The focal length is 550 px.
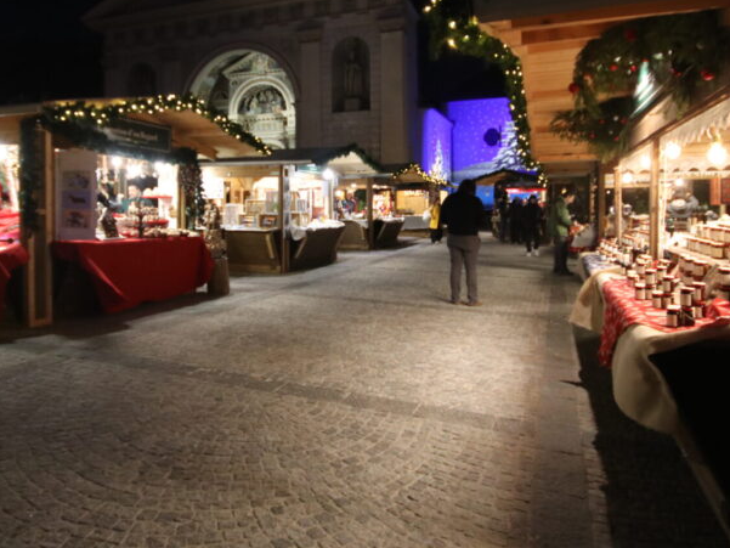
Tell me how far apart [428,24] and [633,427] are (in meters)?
3.27

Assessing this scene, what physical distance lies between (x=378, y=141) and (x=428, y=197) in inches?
154

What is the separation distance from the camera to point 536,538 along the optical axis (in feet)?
9.02

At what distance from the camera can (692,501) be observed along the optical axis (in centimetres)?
314

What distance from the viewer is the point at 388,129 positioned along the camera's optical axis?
2834 cm

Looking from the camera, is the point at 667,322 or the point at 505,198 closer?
the point at 667,322

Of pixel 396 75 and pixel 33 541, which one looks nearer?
pixel 33 541

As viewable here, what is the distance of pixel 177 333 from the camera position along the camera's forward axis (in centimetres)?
660

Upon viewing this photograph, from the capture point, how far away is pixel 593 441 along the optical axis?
392 centimetres

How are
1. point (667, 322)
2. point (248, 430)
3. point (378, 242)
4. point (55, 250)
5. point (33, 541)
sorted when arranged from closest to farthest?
point (33, 541)
point (667, 322)
point (248, 430)
point (55, 250)
point (378, 242)

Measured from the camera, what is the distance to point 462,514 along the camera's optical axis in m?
2.92

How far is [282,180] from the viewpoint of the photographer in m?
12.3

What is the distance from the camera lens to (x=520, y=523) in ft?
9.44

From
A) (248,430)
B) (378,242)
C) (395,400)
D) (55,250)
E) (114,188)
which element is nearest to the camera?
(248,430)

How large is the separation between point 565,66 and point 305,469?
14.1 feet

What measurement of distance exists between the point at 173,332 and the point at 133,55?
31396 mm

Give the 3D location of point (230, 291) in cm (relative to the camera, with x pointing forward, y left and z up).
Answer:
(994, 247, -28)

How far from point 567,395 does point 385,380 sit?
151 cm

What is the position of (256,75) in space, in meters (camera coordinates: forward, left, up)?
(32.07, 6.60, 12.00)

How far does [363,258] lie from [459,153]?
85.2ft

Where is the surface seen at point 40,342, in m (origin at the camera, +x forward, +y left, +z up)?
(6.09, 3.68, -0.76)

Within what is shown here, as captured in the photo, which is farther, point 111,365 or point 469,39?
point 111,365

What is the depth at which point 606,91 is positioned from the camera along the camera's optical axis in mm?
4613
